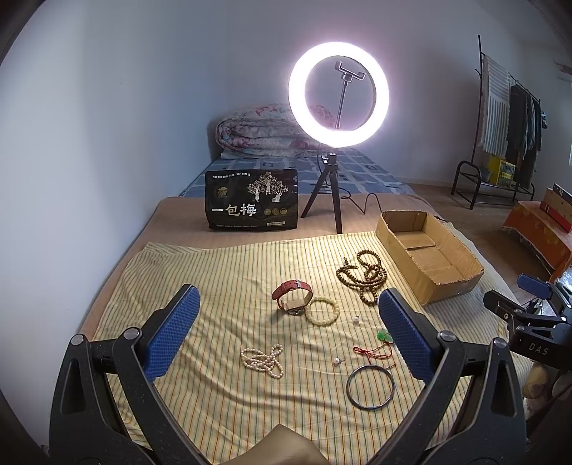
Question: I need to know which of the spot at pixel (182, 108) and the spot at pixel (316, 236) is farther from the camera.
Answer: The spot at pixel (182, 108)

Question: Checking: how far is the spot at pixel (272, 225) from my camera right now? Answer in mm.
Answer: Approx. 555 millimetres

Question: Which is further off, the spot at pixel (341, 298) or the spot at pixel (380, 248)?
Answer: The spot at pixel (380, 248)

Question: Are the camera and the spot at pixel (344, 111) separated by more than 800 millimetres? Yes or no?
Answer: Yes

